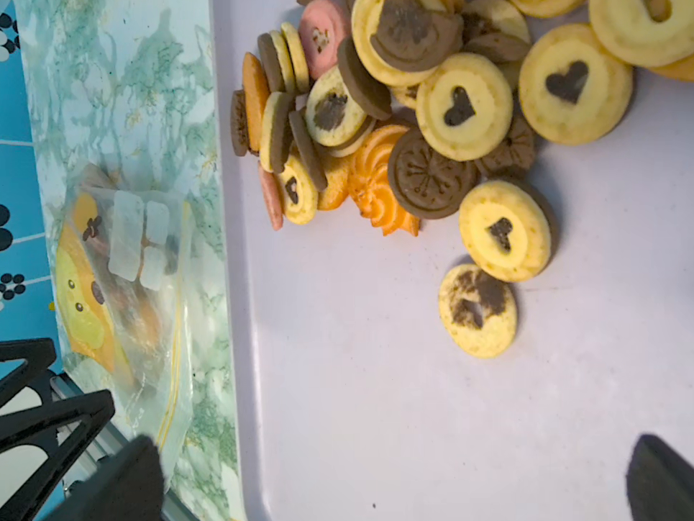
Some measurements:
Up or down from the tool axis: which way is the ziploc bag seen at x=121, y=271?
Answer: down
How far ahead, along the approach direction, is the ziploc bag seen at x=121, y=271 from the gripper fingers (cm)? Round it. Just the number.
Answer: 21
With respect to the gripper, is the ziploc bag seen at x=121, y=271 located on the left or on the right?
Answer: left
